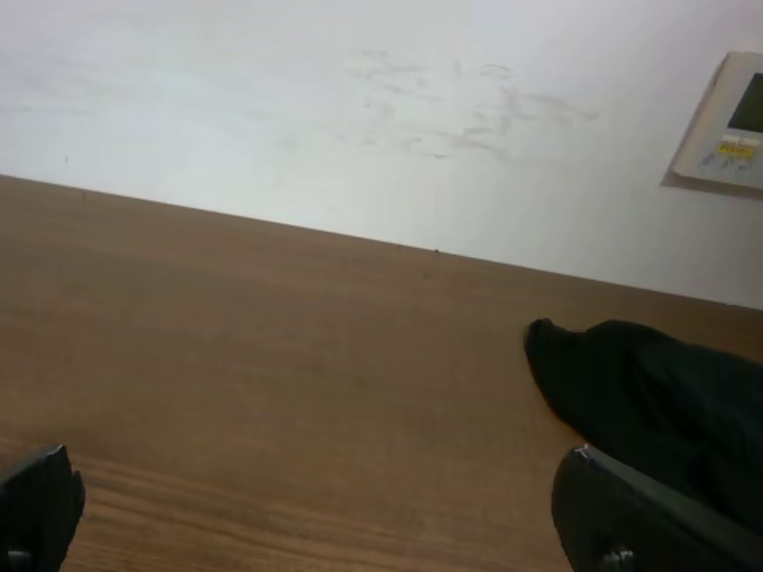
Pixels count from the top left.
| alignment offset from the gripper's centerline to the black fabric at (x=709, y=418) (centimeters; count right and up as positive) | (29, -18) |
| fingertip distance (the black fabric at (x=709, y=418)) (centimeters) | 42 |
